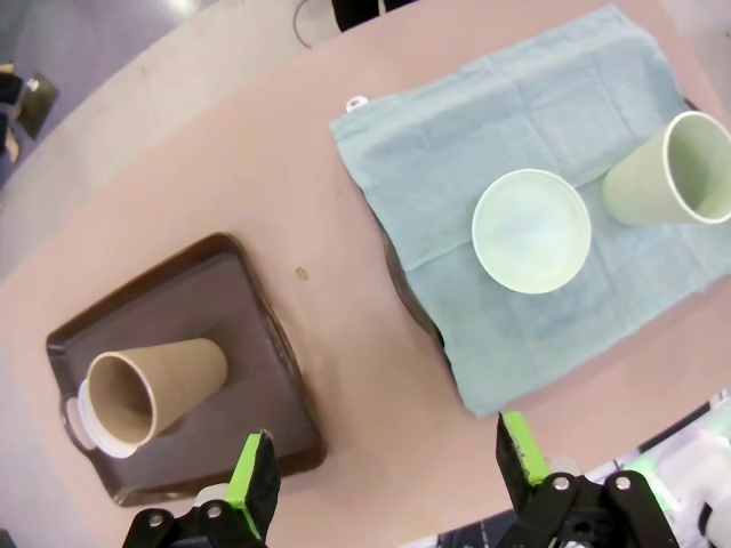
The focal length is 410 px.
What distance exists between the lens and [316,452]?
42.0 cm

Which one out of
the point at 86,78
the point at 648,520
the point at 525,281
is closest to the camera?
the point at 648,520

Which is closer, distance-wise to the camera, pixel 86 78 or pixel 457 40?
pixel 457 40

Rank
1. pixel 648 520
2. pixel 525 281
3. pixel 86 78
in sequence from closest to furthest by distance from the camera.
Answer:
1. pixel 648 520
2. pixel 525 281
3. pixel 86 78

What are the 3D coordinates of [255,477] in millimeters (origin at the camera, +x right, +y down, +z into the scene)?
(-31, 57, 110)

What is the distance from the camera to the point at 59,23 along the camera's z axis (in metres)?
1.338

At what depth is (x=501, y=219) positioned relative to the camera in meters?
0.388

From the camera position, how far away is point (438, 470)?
1.433ft

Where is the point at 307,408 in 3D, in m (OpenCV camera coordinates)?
(-0.056, 0.136, 0.433)

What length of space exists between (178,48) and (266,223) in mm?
1293

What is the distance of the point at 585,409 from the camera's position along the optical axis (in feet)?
1.399

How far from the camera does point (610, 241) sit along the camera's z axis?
16.00 inches

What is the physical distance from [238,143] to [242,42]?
1112 mm

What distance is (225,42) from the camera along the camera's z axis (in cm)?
126.1

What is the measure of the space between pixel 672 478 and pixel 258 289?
61.2cm

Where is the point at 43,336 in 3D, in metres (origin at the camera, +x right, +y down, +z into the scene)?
(-0.430, 0.073, 0.447)

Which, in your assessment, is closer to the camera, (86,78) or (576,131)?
(576,131)

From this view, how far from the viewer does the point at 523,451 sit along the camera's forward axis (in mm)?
104

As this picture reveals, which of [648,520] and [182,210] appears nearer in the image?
[648,520]

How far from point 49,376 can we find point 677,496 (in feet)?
2.900

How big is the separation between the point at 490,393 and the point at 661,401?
25.6 centimetres

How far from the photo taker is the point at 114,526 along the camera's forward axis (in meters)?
0.457

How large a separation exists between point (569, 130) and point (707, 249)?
0.234 metres
